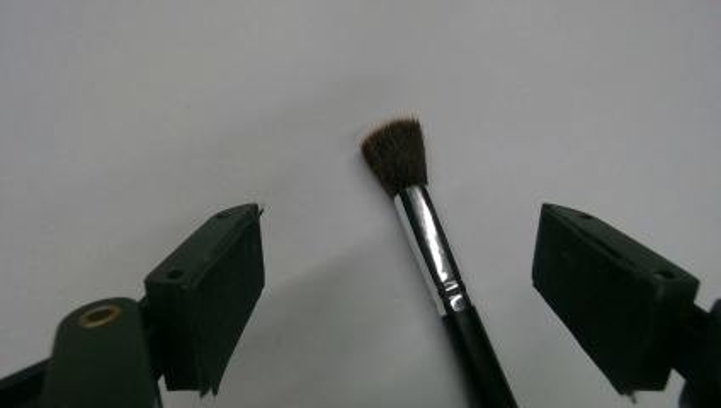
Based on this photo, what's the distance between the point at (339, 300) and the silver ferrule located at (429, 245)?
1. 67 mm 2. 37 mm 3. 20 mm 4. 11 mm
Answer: 2
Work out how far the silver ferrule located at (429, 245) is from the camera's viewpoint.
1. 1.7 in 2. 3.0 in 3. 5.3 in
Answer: 3
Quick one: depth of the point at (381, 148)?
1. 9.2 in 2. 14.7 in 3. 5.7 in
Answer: 3
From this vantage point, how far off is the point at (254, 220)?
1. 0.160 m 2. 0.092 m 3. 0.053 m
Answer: 2
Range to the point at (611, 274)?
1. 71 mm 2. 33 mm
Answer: 1
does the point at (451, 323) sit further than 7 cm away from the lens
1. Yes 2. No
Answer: 1
